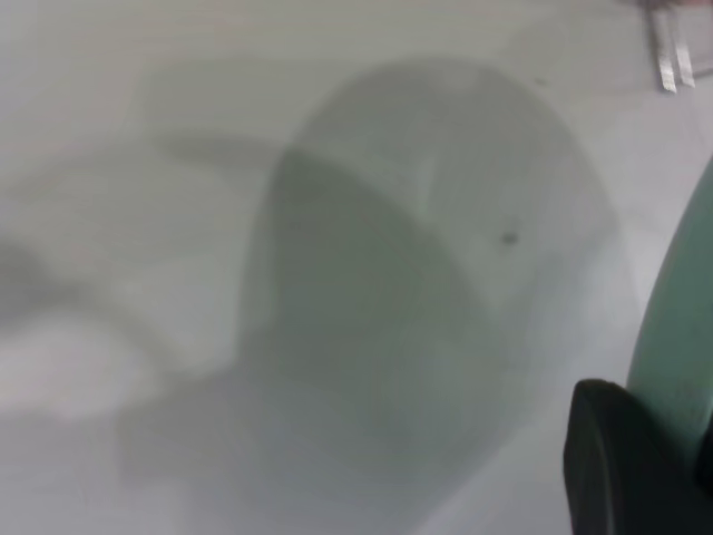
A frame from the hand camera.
Of the spot at <630, 50> and the spot at <296, 410>, the lower depth value goes to the spot at <296, 410>.
The direct distance between the spot at <44, 264> and the spot at <630, 50> works out to 11.2in.
From where the picture was taken, the spot at <266, 507> is about 7.2in away.
A string stretched from the spot at <266, 507> to the spot at <232, 515> would measure 0.4in.
